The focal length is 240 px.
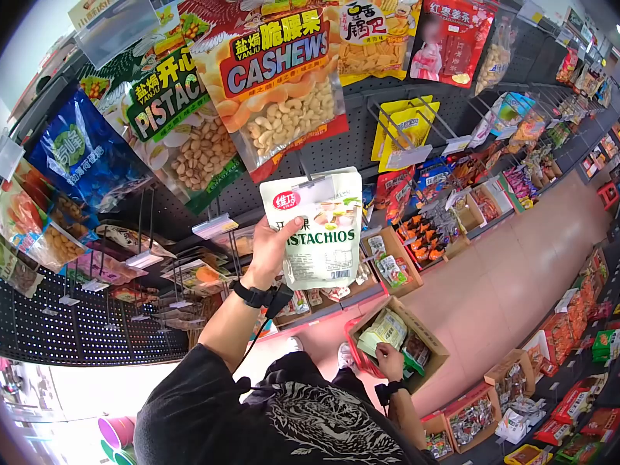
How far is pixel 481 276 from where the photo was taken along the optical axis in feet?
4.93

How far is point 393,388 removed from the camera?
1.641 ft

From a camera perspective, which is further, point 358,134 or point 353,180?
point 358,134

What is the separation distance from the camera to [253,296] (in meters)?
0.39

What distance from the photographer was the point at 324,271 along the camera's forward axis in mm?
433

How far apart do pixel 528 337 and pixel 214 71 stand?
7.902 feet

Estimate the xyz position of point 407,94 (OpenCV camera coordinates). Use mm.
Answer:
(214, -309, 434)

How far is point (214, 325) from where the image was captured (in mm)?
379

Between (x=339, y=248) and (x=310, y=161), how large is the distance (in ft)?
0.99

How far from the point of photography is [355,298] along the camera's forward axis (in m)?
1.27

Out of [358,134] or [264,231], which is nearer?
[264,231]

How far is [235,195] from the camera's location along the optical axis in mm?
620

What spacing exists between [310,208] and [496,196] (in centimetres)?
177.3

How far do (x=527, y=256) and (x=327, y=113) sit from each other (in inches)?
88.59

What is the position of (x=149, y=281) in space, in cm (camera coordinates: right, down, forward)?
(-65.1, 20.1, 78.9)

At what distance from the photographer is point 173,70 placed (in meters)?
0.17

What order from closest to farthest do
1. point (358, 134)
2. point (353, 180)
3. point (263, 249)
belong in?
1. point (353, 180)
2. point (263, 249)
3. point (358, 134)

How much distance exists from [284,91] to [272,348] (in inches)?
54.75

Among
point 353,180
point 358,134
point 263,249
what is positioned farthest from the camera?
point 358,134

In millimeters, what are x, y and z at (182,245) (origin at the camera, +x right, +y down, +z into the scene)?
(-396, 42, 665)

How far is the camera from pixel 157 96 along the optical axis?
0.590 feet

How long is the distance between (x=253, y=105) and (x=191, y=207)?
17.2 cm
